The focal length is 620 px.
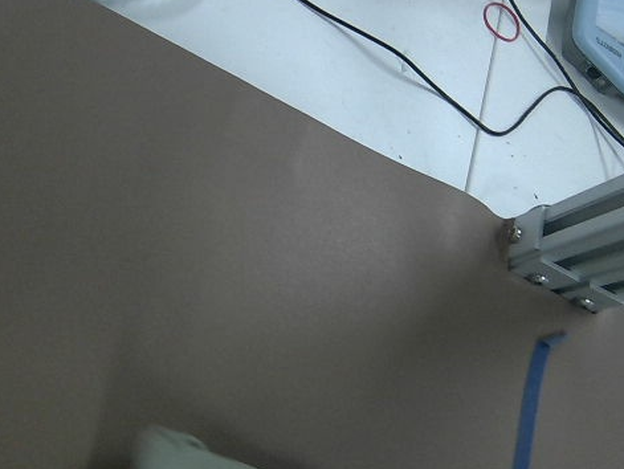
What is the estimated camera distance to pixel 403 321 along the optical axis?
300 millimetres

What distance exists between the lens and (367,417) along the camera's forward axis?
277 mm

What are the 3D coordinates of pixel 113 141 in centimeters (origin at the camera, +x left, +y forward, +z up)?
(8.6, 26.3, 4.0)

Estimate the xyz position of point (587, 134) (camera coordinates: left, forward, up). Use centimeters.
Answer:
(-25.6, 58.2, 9.3)

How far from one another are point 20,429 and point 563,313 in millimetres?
277

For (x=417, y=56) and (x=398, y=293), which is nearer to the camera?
(x=398, y=293)

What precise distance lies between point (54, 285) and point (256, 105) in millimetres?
128

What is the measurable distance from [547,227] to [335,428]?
0.15m

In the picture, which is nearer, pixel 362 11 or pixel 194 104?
pixel 194 104

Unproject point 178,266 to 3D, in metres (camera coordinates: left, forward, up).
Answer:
(0.057, 0.259, -0.014)

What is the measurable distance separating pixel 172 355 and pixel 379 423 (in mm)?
98

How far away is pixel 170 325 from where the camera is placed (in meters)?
0.25

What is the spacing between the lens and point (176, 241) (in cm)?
26.2

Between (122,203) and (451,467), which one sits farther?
(451,467)

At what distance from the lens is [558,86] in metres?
0.59

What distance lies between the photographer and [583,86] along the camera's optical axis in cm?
60.3

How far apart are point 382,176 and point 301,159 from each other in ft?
0.15

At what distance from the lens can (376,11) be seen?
51.1 cm

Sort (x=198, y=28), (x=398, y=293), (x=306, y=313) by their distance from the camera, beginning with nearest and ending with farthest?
(x=306, y=313) < (x=398, y=293) < (x=198, y=28)

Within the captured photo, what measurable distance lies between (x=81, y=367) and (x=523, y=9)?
1.780 feet

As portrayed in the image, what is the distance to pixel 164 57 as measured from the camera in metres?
0.29

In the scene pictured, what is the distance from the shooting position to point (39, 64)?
0.850 ft

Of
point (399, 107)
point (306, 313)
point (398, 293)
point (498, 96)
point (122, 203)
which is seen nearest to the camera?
point (122, 203)
